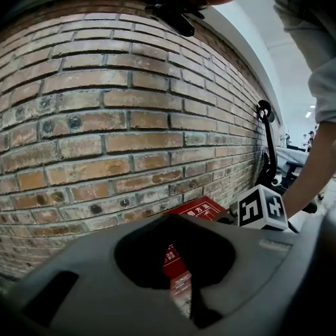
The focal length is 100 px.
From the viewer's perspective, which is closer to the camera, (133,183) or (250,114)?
(133,183)

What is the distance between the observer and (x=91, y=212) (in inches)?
9.27

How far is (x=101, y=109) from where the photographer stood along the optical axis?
7.65 inches

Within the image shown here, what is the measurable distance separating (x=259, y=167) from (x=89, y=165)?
150.8 centimetres

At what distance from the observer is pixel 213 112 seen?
37.0 centimetres

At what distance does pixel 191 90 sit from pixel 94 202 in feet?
1.592

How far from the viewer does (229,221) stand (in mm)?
188

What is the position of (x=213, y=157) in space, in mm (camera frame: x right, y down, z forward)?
(210, -50, 432)

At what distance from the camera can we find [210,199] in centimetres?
40.9

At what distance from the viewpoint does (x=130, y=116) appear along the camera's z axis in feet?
0.765

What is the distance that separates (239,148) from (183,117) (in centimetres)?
48.0

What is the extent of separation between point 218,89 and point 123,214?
0.646 m

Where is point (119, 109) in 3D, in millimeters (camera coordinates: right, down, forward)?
(-123, -150, 215)

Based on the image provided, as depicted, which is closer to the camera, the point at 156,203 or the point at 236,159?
the point at 156,203

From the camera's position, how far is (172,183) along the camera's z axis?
1.153 feet

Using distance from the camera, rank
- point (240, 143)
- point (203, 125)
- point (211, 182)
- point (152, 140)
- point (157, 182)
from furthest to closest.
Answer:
point (240, 143) → point (211, 182) → point (203, 125) → point (157, 182) → point (152, 140)

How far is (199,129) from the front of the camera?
353mm
